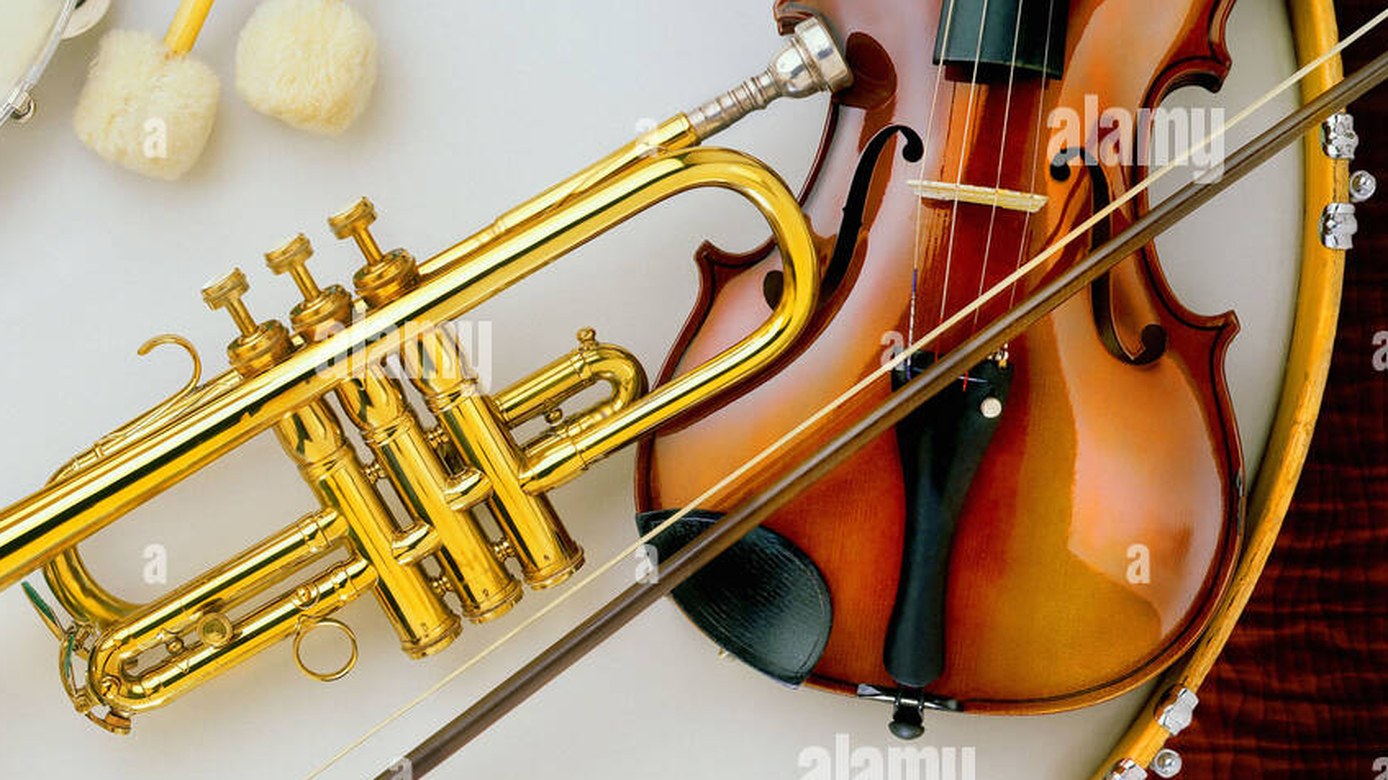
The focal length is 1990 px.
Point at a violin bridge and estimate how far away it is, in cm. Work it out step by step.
Position in the image: (979, 195)
Endpoints: (911, 185), (1044, 204)
Span in pixels = sqrt((1044 - 911)^2 + (204 - 185)^2) = 134 px
Real span: about 4.6 cm
Distance = focal length * real span / span in pixels = 1990 * 4.6 / 134 = 68.3 cm
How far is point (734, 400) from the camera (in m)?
0.702
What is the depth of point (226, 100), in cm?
74.6
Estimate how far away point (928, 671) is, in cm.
69.4
